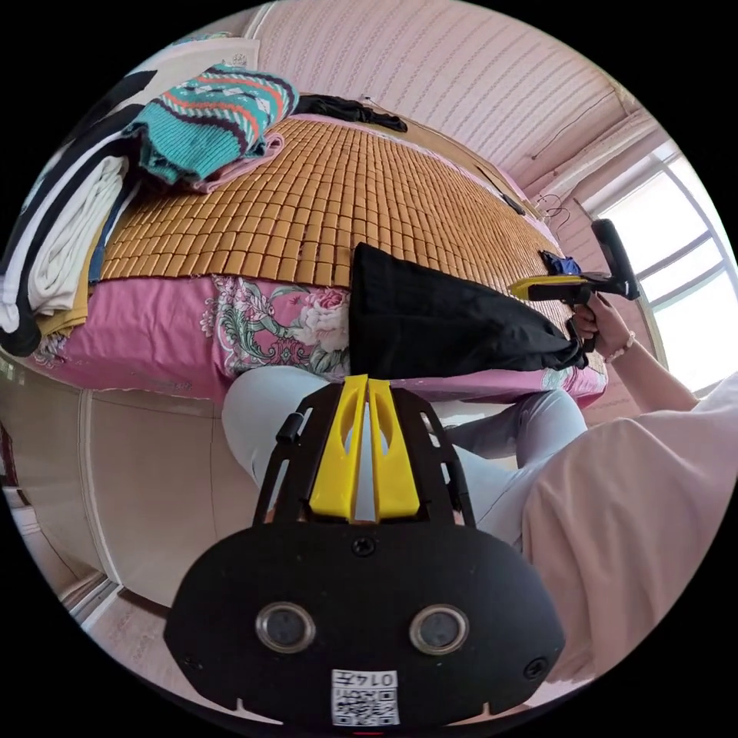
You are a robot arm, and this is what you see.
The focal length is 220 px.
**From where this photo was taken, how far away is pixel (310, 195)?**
Around 336 mm

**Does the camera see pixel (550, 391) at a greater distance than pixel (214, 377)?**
Yes

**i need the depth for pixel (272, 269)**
Around 274 mm

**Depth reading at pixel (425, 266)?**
Around 391 mm

